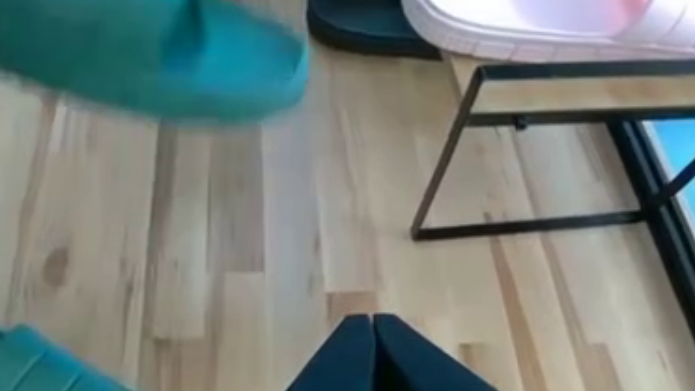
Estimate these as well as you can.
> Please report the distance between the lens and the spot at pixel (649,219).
51.1cm.
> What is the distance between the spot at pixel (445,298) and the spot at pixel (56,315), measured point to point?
28.0cm.
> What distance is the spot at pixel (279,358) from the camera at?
41.4cm.
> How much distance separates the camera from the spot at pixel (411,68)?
58.8cm.
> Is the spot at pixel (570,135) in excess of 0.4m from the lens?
Yes.
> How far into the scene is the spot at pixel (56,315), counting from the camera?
41.2cm.
